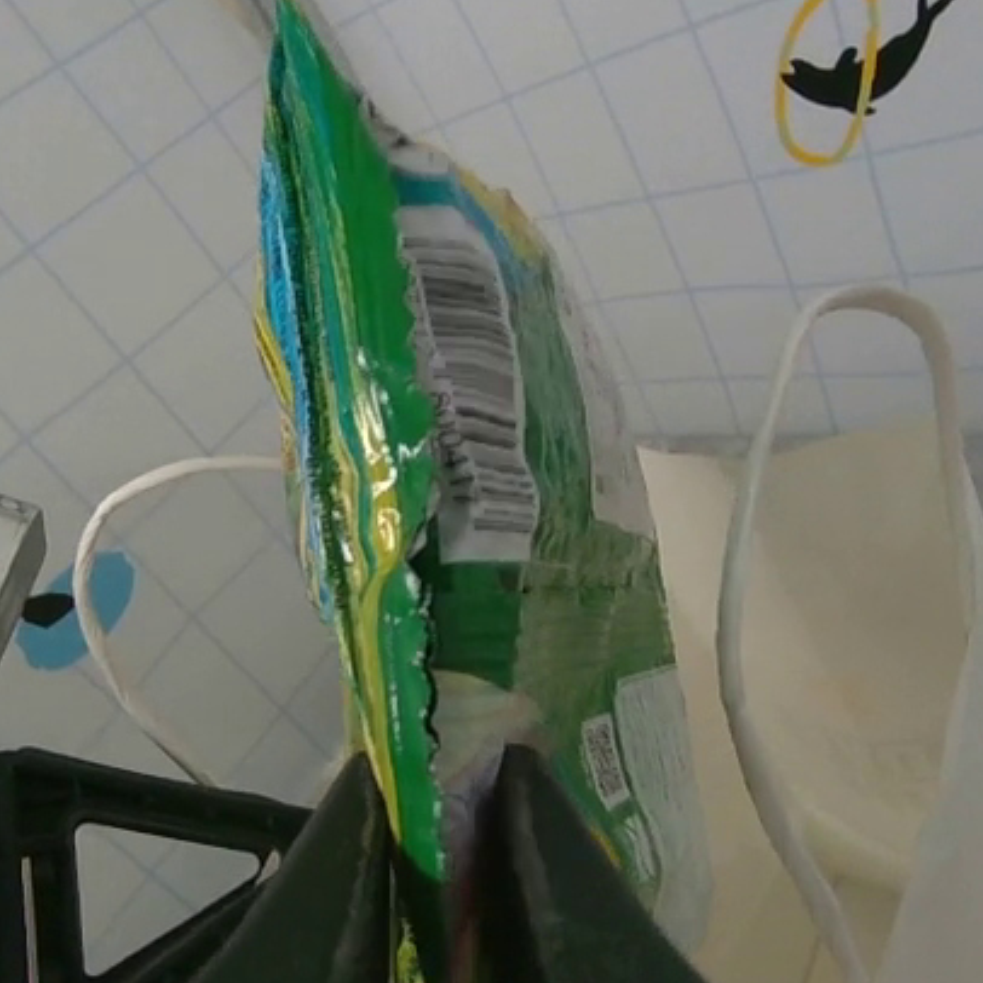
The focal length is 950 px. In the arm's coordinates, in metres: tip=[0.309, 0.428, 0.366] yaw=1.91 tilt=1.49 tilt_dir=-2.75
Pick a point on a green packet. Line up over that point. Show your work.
Green packet: pixel (478, 550)
Spot straight below the gripper: (446, 800)
Gap right in the image ~ 0.016 m
Gap up in the image ~ 0.008 m
Image right, in the arm's axes = (cos(yaw), sin(yaw)) = (cos(1.91), sin(1.91)) = (-0.333, 0.943)
Image up, in the arm's axes = (-sin(yaw), cos(yaw)) = (-0.943, -0.333)
Move = gap right * image right + gap up * image up = 0.016 * (-0.333, 0.943) + 0.008 * (-0.943, -0.333) = (-0.013, 0.012) m
Target = tip + move = (0.309, 0.428) + (-0.013, 0.012) = (0.296, 0.440) m
Length of the move = sqrt((-0.013)**2 + 0.012**2) = 0.018 m
Lined up before the move (within 0.02 m)? 0.018 < 0.02, so yes
